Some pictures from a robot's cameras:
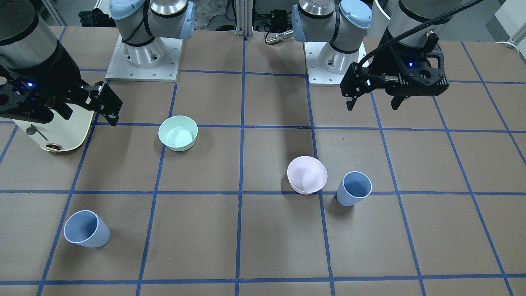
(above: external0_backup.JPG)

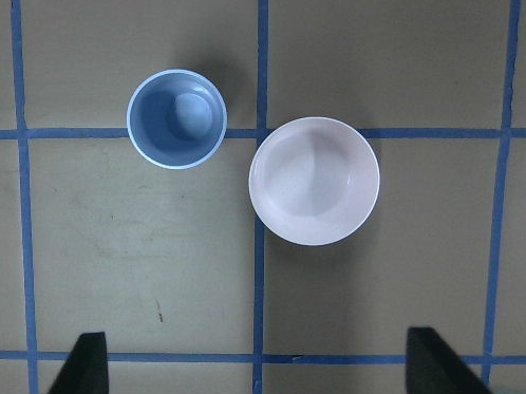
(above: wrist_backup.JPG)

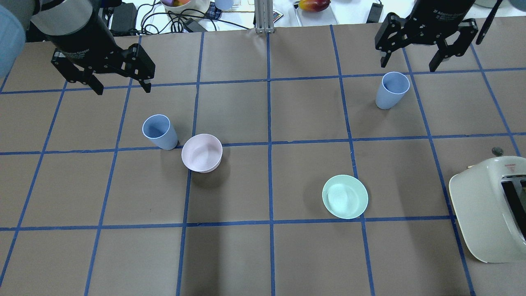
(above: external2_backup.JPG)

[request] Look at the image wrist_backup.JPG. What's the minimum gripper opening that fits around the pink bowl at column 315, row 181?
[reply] 11.9cm, roughly.
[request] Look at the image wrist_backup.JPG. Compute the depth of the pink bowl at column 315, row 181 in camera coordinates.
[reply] Its depth is about 48.7cm.
